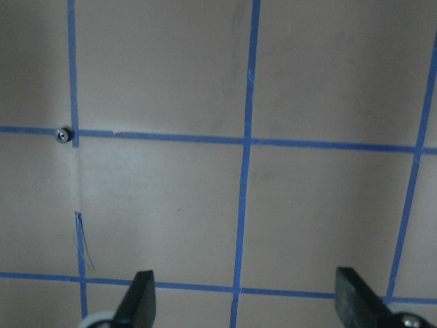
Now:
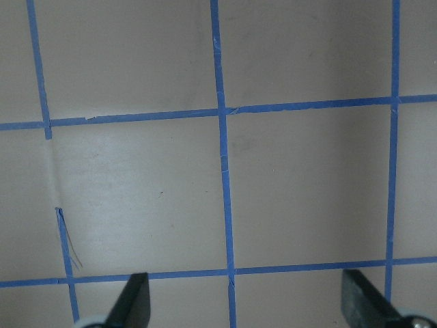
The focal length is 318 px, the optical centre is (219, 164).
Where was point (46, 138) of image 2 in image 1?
[73, 146]
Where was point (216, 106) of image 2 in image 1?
[242, 136]
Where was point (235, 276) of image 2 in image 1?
[240, 294]
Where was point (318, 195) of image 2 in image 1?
[329, 231]
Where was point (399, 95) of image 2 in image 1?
[424, 146]
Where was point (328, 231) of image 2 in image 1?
[334, 264]
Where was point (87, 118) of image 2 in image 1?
[114, 132]
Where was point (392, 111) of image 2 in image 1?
[415, 160]
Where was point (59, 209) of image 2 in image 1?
[79, 213]
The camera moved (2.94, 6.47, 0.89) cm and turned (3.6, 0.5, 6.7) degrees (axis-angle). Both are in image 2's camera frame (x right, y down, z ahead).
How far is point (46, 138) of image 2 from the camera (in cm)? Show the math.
Match in image 1: (73, 146)
Lens distortion: small
Without the rotation = (73, 146) rotated by (-3.6, -0.5, -6.7) degrees = (70, 183)
Parallax in y = 183 - 138 = 45 px
Pixels from centre = 183 - 164 = 19 px
Depth = (focal length · move down - pixels from centre · move ahead) / parallax = (318 · 6.47 - 19 · 0.89) / 45 = (2057.46 - 16.91) / 45 = 2040.55 / 45 = 45.3 cm
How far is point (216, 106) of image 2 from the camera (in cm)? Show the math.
Match in image 1: (242, 136)
Lens distortion: small
Without the rotation = (242, 136) rotated by (-3.6, -0.5, -6.7) degrees = (237, 154)
Parallax in y = 154 - 106 = 48 px
Pixels from centre = 154 - 164 = -10 px
Depth = (focal length · move down - pixels from centre · move ahead) / parallax = (318 · 6.47 - (-10) · 0.89) / 48 = (2057.46 - (-8.9)) / 48 = 2066.36 / 48 = 43.0 cm
